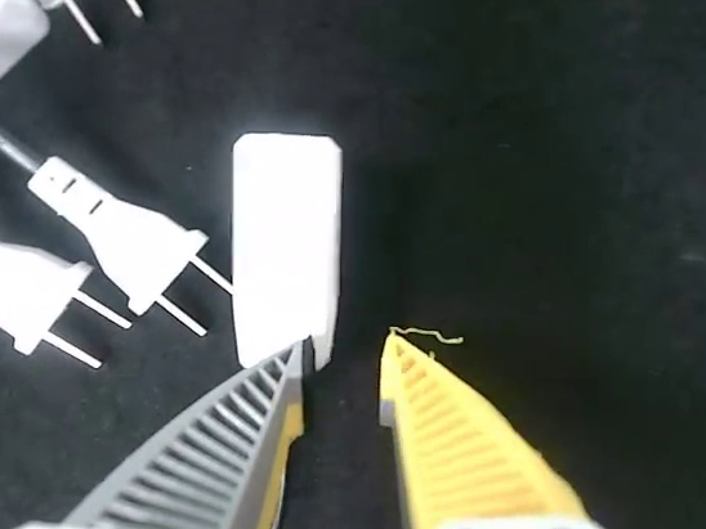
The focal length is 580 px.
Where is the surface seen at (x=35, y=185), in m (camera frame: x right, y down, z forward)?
(-0.073, -0.018, 0.134)

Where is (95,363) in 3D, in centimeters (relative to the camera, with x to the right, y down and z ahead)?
(-6.6, 2.5, 14.9)

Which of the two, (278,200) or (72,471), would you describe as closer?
(278,200)

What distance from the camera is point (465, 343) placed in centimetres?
14.7

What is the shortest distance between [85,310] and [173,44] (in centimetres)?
7.2

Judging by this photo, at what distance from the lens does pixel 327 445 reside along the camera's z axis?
14.7 cm

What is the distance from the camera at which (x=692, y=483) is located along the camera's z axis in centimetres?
14.4

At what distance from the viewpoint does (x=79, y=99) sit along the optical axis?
0.494ft

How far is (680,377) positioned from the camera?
0.145 metres

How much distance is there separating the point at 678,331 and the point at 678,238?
2.3cm

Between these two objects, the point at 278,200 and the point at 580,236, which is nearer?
the point at 278,200

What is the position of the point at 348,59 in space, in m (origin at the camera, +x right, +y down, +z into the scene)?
(-0.001, -0.052, 0.149)

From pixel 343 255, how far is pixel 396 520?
0.067m

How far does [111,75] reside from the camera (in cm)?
15.0

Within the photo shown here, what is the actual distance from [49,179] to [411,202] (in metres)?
0.086

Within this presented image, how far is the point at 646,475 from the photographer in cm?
14.5

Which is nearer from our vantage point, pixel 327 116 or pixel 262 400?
pixel 262 400

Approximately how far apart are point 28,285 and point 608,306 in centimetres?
13.8

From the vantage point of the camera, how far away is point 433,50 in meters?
0.148

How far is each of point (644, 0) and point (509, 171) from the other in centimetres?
5.3

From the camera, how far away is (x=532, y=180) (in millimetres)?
147
